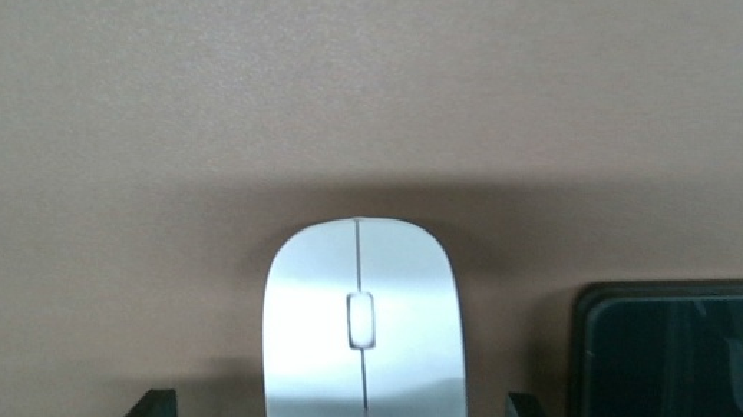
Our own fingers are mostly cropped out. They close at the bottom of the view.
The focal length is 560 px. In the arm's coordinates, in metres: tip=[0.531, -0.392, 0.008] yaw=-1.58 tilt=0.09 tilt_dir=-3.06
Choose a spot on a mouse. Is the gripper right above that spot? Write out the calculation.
Mouse: pixel (365, 376)
Going straight down, the gripper lands at: (342, 405)
Error right in the image ≈ 0.007 m
Error up in the image ≈ 0.014 m
Image right, in the arm's axes = (cos(yaw), sin(yaw)) = (cos(-1.58), sin(-1.58)) = (-0.009, -1.000)
Image up, in the arm's axes = (-sin(yaw), cos(yaw)) = (1.000, -0.009)
Move = error right · image right + error up · image up = 0.007 · (-0.009, -1.000) + 0.014 · (1.000, -0.009) = (0.014, -0.007) m
Goal = tip + move = (0.531, -0.392) + (0.014, -0.007) = (0.545, -0.399) m
Length of the move = √(0.014² + (-0.007)²) = 0.016 m
Lined up (within 0.02 m)? 0.016 < 0.02, so yes
